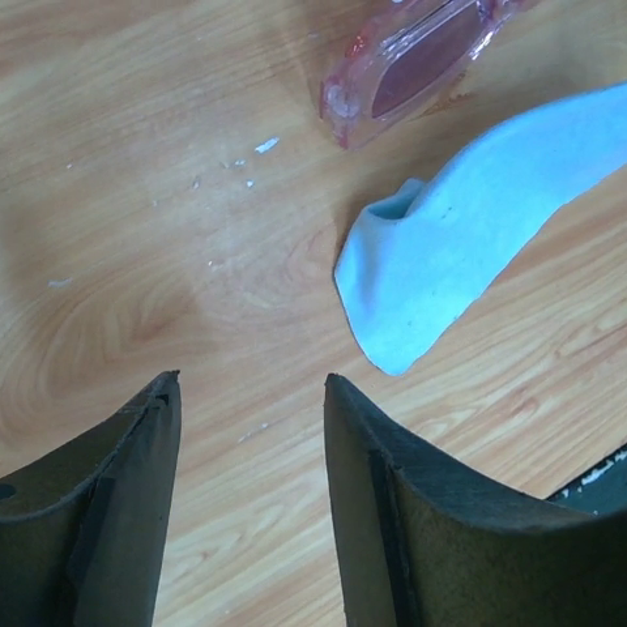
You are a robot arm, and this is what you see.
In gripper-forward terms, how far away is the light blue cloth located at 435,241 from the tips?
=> 2.6 inches
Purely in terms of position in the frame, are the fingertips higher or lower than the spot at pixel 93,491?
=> higher
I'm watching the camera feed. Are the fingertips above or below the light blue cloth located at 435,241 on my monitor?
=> below
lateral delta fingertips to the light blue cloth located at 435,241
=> 2.5 inches right
